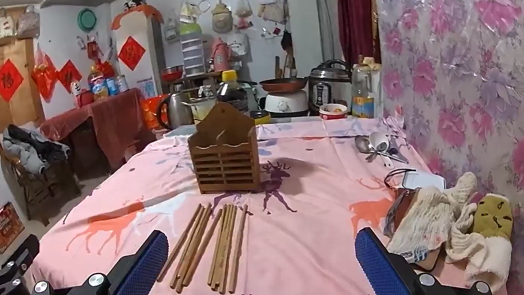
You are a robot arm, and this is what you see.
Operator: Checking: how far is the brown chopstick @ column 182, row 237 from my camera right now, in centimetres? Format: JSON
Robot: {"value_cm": 39.1}
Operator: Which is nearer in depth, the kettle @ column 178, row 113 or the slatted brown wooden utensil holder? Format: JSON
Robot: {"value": "slatted brown wooden utensil holder"}
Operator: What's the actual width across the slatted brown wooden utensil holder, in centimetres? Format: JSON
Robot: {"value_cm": 15.2}
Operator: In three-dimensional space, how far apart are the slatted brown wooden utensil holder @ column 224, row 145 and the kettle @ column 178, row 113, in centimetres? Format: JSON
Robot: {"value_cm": 87.4}
